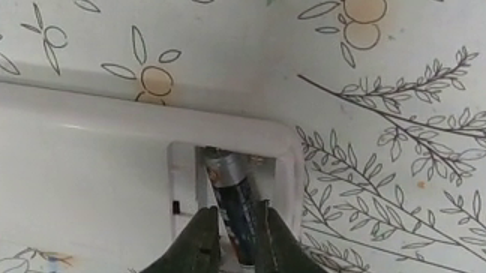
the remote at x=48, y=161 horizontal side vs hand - Left.
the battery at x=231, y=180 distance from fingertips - 1.4 centimetres.
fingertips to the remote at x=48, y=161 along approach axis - 2.3 centimetres.
